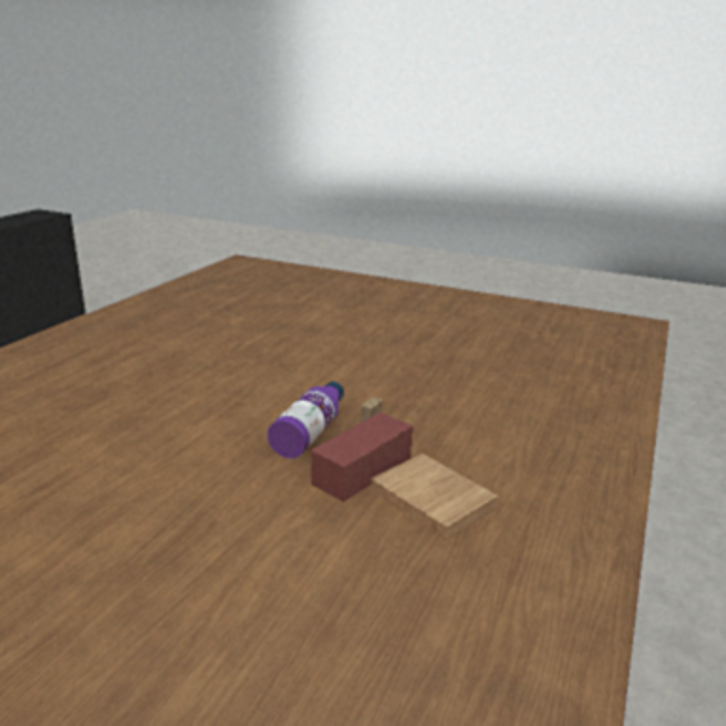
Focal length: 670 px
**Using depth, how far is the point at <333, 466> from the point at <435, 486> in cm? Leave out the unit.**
11.7

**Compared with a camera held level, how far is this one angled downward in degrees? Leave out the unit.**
24

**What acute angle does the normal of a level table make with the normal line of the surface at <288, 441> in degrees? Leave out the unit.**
90

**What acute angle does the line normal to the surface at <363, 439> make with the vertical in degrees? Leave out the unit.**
1

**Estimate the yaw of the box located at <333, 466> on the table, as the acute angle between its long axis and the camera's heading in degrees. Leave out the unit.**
40

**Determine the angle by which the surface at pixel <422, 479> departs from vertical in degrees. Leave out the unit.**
90

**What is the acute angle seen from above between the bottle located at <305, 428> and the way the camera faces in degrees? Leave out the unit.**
21

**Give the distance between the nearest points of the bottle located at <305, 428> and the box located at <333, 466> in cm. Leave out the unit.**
3.9

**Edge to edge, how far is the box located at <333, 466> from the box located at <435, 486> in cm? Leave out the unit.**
1.0

